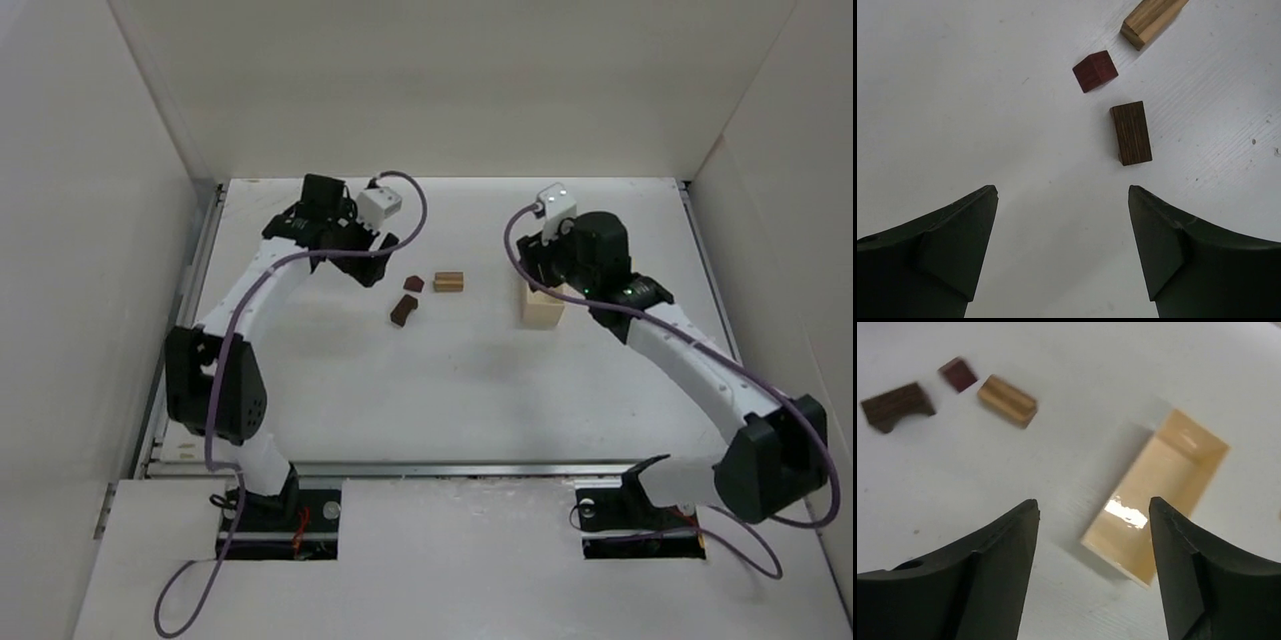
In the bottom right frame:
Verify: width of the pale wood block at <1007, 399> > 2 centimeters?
Yes
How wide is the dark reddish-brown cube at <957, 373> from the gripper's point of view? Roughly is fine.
3 centimeters
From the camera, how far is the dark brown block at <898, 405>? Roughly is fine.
32 centimeters
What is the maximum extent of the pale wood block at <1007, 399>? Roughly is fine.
6 centimeters
